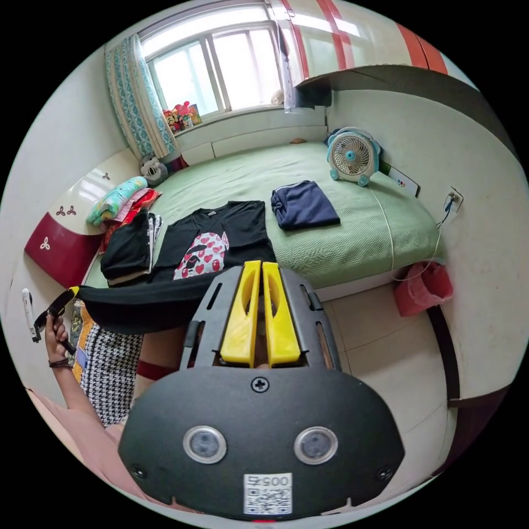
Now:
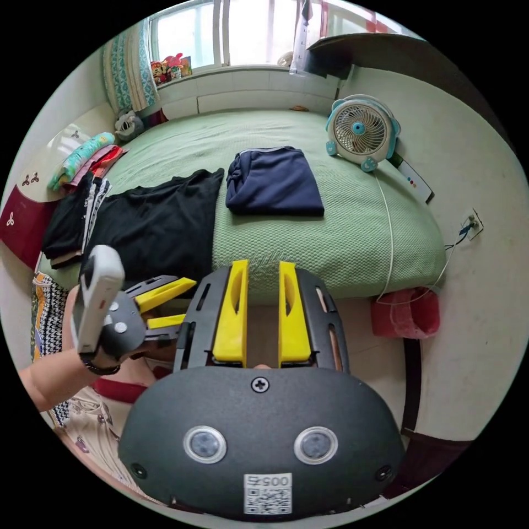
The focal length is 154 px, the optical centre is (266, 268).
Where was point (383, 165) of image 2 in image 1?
[375, 176]
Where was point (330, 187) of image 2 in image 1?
[340, 203]
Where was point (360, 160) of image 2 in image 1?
[356, 178]
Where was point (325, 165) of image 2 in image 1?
[333, 188]
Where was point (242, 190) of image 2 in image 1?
[287, 215]
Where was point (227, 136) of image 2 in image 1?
[254, 177]
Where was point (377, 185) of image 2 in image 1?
[372, 194]
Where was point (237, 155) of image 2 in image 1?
[273, 191]
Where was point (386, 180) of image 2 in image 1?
[379, 188]
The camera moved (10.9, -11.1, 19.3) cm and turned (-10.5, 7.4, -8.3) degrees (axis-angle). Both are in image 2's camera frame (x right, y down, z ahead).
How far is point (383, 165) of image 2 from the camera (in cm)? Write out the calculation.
In image 1: (375, 176)
Lens distortion: too large to triangulate
Estimated depth ≈ 55.1 cm
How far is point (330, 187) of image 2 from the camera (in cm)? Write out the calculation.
In image 1: (340, 203)
Lens distortion: too large to triangulate
Estimated depth ≈ 43.2 cm
